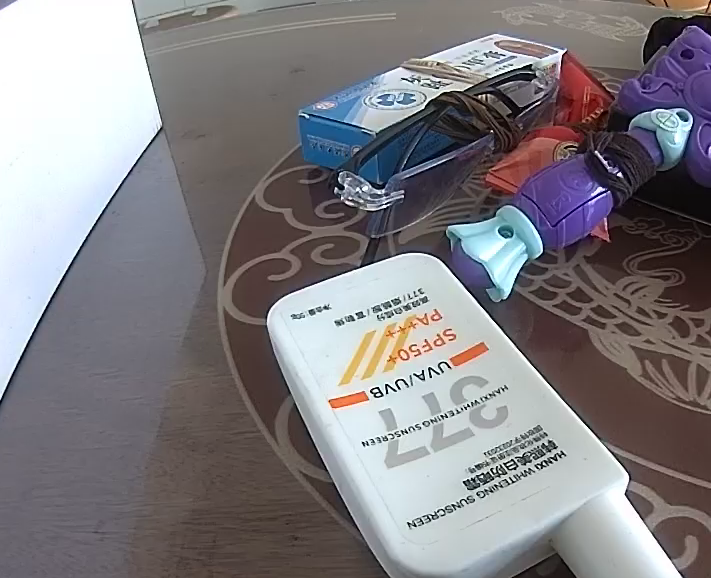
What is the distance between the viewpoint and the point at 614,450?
0.124 metres

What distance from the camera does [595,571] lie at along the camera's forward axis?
9.1 centimetres

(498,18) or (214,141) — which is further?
(498,18)

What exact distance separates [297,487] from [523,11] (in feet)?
1.352

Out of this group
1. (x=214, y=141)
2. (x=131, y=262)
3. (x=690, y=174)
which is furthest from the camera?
(x=214, y=141)

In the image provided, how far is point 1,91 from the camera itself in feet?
0.539

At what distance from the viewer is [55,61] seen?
0.639 feet

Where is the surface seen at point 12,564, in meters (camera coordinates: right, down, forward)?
(-0.085, 0.059, 0.120)

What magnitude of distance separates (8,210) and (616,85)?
28.8 centimetres

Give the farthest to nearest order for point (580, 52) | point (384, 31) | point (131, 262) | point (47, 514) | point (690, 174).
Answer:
point (384, 31) > point (580, 52) > point (131, 262) > point (690, 174) > point (47, 514)

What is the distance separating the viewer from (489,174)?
0.184m

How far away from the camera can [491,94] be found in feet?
0.708

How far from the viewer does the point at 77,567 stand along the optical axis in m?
0.118

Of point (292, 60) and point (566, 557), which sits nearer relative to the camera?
point (566, 557)

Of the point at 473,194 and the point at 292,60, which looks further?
the point at 292,60

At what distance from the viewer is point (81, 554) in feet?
0.395

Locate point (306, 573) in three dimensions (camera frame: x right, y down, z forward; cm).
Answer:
(-1.1, 5.5, 11.1)

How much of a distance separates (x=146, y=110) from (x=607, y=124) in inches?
8.23

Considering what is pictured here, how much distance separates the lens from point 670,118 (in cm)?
15.9

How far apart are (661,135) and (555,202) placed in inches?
1.61

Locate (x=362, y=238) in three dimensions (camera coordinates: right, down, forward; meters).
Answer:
(0.002, -0.016, 0.195)

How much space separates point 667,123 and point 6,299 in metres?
0.203
